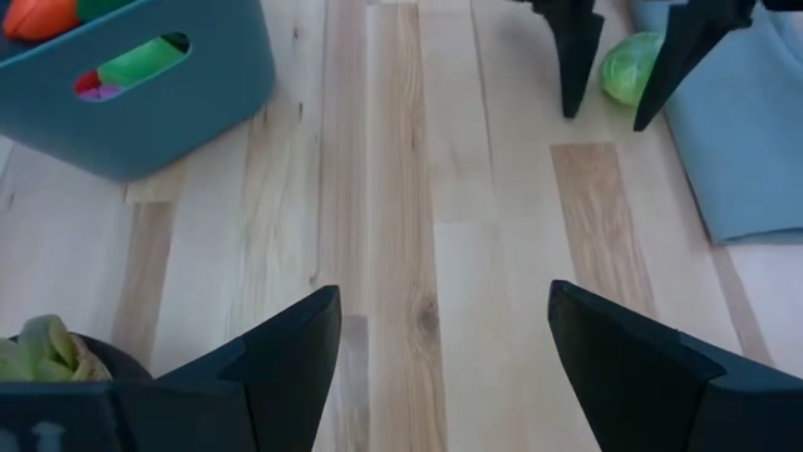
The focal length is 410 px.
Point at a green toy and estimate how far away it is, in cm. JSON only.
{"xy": [627, 65], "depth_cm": 27.4}
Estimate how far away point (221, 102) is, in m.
0.270
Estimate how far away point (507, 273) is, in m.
0.259
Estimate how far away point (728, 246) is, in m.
0.263
